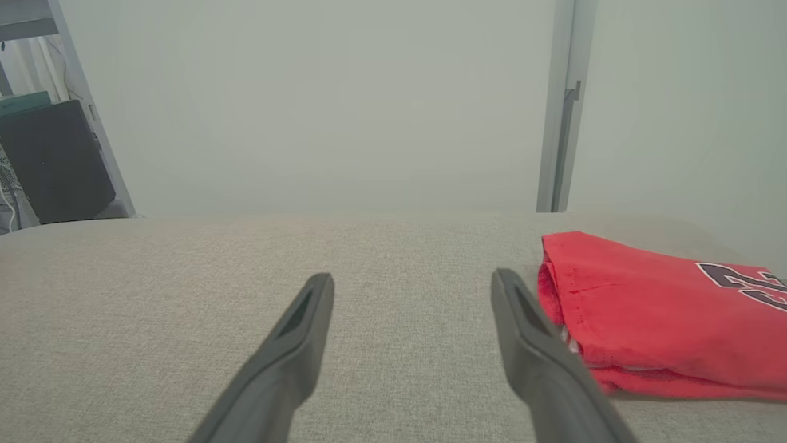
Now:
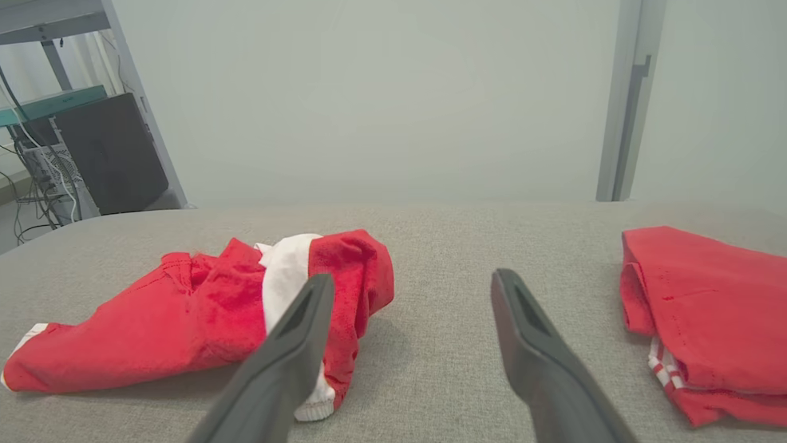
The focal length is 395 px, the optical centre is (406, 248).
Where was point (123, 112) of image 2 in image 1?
[68, 119]
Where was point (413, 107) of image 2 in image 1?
[365, 121]
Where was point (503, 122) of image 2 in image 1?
[450, 138]
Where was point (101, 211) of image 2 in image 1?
[42, 221]
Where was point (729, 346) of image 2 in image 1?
[620, 330]
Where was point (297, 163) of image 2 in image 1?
[251, 173]
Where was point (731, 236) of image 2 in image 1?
[641, 241]
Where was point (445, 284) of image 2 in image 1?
[386, 285]
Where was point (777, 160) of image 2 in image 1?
[694, 176]
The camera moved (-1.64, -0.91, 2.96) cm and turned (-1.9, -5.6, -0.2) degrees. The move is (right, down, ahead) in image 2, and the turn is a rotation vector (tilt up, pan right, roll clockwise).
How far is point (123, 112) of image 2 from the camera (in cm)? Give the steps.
Same point in image 1: (68, 119)
Lens distortion: too large to triangulate
Estimated depth ≈ 169.0 cm
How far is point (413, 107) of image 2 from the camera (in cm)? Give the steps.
Same point in image 1: (365, 121)
Lens distortion: small
Without the rotation = (365, 121) rotated by (1.9, 5.6, 0.2) degrees = (404, 107)
Parallax in x = 404 − 413 = -9 px, too small to triangulate
Estimated depth ≈ 77.2 cm
